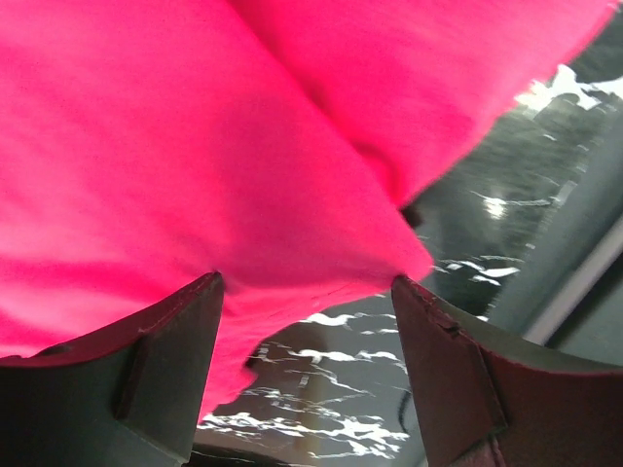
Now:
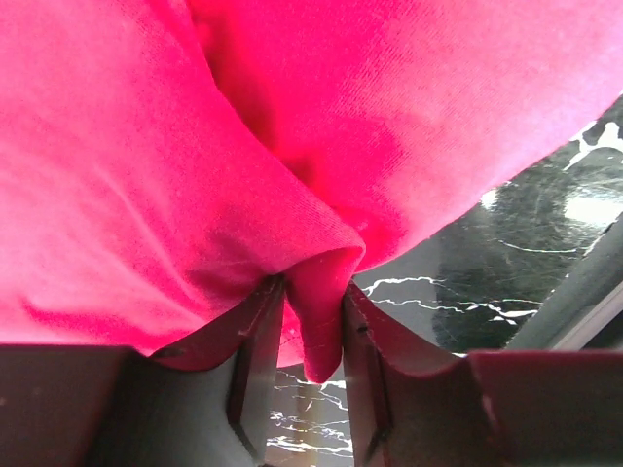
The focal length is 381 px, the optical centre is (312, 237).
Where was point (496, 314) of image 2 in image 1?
[479, 274]
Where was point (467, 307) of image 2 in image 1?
[448, 265]
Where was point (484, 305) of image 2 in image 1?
[466, 264]
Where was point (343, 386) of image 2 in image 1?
[335, 358]
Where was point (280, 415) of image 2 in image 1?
[277, 393]
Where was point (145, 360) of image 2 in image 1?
on the gripper
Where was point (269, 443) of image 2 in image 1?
[263, 426]
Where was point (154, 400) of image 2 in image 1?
on the gripper
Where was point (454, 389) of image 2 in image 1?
on the gripper
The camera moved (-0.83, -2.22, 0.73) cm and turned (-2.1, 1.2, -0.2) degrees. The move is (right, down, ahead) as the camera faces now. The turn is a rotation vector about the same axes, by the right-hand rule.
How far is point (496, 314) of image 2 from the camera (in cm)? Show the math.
Match in image 1: (479, 274)
Lens distortion: small
Without the rotation = (479, 274) rotated by (2.1, -1.2, 0.2) degrees = (469, 260)
Parallax in y = 260 − 314 = -54 px
Pixels from centre = 260 − 237 = 23 px
Depth = (focal length × move down − pixels from centre × move ahead) / parallax = (381 × (-2.22) − 23 × 0.73) / (-54) = (-845.82 − 16.79) / (-54) = -862.61 / (-54) = 16.0 cm
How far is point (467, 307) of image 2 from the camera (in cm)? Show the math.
Match in image 1: (448, 265)
Lens distortion: small
Without the rotation = (448, 265) rotated by (2.1, -1.2, 0.2) degrees = (439, 251)
Parallax in y = 251 − 307 = -56 px
Pixels from centre = 251 − 237 = 14 px
Depth = (focal length × move down − pixels from centre × move ahead) / parallax = (381 × (-2.22) − 14 × 0.73) / (-56) = (-845.82 − 10.22) / (-56) = -856.04 / (-56) = 15.3 cm
